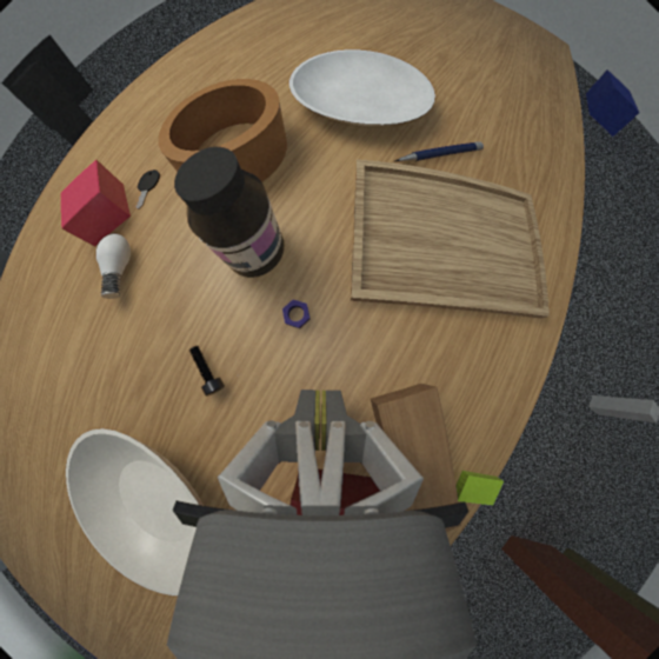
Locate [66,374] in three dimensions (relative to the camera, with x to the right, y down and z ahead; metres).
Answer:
(-0.243, 0.042, 0.180)

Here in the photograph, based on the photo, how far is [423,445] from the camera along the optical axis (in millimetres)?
146

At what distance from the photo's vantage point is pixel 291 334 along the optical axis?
18.4 cm

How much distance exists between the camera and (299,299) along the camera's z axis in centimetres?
18.6

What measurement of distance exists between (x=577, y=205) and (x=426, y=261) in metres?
0.211

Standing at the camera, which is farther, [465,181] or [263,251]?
[465,181]

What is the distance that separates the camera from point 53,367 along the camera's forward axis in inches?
7.11

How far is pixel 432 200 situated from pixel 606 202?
2.067 metres

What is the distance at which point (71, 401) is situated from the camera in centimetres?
17.7

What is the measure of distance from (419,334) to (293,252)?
10.2 centimetres

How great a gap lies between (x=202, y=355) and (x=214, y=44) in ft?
1.399

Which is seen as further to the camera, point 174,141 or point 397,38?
point 397,38

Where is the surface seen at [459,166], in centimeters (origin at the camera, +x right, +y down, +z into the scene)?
(11.2, -14.0, 19.9)

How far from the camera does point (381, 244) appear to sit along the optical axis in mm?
187

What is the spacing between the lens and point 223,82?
0.158 m

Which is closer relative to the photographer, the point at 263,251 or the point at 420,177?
the point at 263,251

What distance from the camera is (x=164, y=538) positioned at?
16.1 cm

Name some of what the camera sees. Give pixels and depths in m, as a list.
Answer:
- bulb (112,264): 0.167 m
- block (420,440): 0.146 m
- nut (294,306): 0.181 m
- bolt (206,374): 0.170 m
- tray (445,243): 0.188 m
- bottle (230,212): 0.114 m
